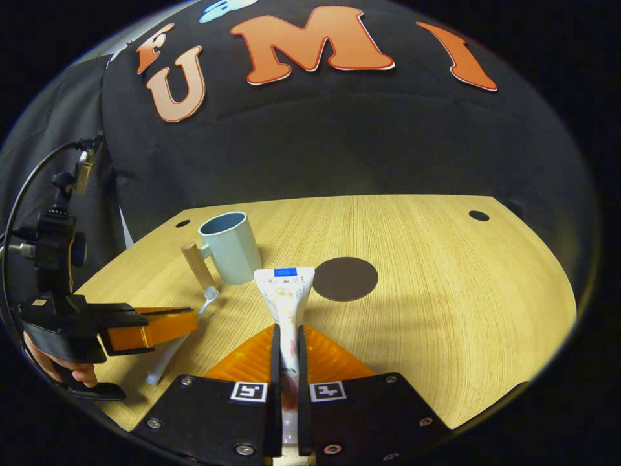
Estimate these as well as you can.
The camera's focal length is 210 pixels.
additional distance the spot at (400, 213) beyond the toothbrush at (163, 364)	272 millimetres
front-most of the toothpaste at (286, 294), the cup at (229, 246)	the toothpaste
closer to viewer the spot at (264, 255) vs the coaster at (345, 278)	the coaster at (345, 278)
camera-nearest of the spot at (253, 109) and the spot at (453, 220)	the spot at (453, 220)
